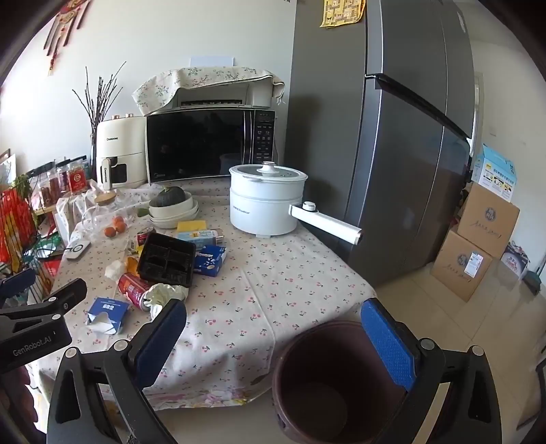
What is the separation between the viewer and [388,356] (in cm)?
7.3

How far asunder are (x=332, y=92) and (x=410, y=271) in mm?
921

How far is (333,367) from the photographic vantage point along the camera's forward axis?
44.6 centimetres

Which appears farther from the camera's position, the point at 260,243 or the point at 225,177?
the point at 225,177

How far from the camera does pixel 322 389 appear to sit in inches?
18.20

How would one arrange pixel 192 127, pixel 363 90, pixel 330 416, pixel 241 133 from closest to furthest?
1. pixel 330 416
2. pixel 363 90
3. pixel 192 127
4. pixel 241 133

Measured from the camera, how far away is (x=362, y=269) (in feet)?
2.369

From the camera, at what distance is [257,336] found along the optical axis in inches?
12.27

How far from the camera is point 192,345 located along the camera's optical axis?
0.925 ft

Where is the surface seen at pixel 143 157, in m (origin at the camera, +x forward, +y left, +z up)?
(0.654, 0.507, 0.322)

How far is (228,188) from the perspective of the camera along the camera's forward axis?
0.773 meters

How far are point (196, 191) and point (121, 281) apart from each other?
47.5cm

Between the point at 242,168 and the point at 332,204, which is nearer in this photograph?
the point at 242,168

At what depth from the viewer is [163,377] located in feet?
0.799

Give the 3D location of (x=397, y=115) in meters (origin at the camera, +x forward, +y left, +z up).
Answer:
(0.450, -0.356, 0.360)

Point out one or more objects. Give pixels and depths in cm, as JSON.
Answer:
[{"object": "red can", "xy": [135, 286], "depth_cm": 31.8}, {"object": "grey fridge", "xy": [392, 154], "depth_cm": 51.2}, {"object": "dark brown bin", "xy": [338, 383], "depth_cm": 46.1}]

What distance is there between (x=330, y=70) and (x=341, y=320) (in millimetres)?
795

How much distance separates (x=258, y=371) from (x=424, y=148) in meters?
0.825
